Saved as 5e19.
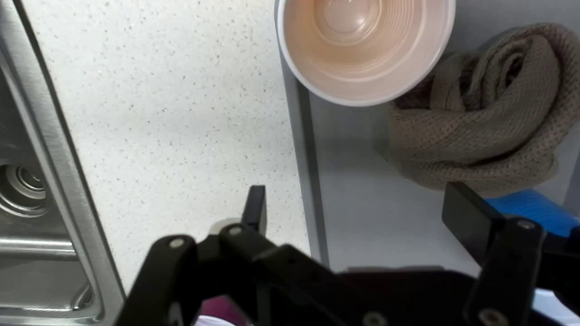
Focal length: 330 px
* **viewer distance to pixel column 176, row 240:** 4 inches.
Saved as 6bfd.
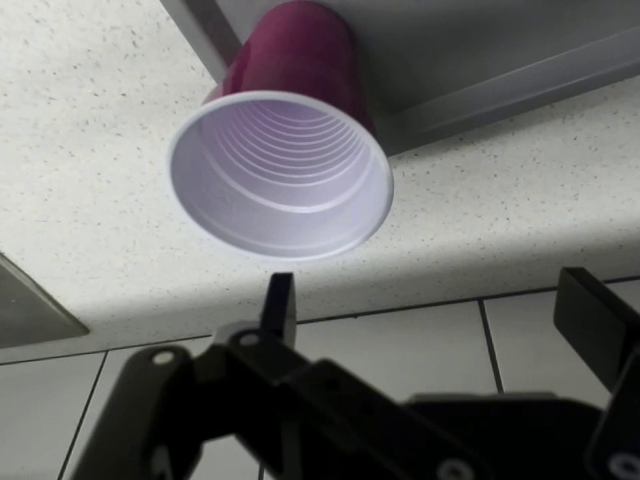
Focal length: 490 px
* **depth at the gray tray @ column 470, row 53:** 11 inches.
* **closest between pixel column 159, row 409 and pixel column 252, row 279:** Pixel column 159, row 409.
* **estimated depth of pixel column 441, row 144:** 13 inches.
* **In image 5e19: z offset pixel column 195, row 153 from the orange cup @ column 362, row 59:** 4 inches.
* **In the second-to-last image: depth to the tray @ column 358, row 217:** 15 inches.
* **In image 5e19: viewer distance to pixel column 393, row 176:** 14 inches.
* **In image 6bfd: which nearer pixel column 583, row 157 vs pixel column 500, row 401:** Pixel column 500, row 401.
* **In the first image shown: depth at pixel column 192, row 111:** 13 inches.
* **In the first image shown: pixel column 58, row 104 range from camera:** 13 inches.
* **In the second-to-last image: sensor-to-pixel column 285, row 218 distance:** 16 inches.
